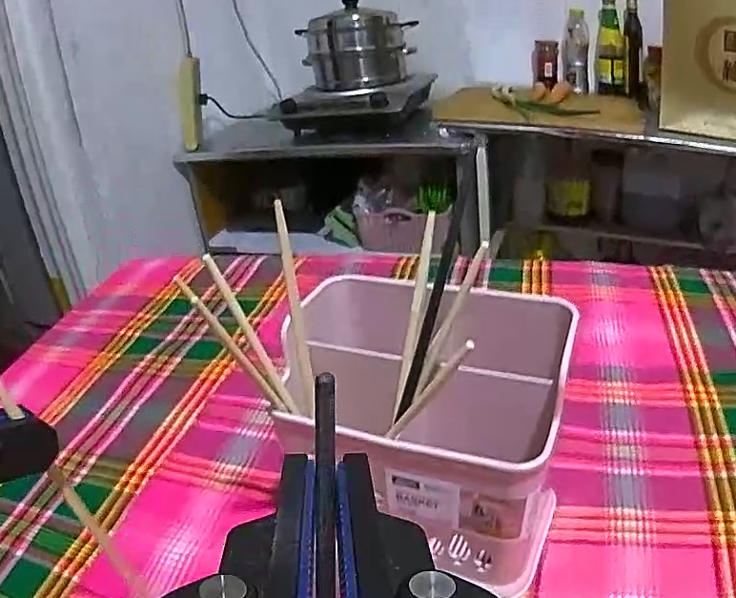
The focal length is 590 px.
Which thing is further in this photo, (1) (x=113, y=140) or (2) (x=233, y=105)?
(2) (x=233, y=105)

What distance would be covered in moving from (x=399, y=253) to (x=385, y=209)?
0.105 metres

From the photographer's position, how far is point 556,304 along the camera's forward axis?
29.4cm

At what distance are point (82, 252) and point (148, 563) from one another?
1067 millimetres

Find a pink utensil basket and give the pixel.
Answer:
[476, 440]

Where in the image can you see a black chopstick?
(323,421)

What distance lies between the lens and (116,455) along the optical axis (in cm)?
41.9

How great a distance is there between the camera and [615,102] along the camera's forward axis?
1.197m

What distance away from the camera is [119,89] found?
1.170m

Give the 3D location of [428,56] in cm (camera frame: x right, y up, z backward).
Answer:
(17.4, 66.2, -151.1)

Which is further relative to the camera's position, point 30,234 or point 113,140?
point 30,234

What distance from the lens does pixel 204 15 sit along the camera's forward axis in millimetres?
1366

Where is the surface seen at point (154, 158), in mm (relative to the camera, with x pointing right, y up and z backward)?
(-502, 339, -1309)

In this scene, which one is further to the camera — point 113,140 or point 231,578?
point 113,140

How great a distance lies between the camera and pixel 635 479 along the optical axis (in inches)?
13.70

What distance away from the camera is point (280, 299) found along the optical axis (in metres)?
0.614

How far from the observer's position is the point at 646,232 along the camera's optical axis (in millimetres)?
1382

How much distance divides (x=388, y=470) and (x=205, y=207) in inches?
51.65

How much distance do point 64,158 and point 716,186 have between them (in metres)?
1.545
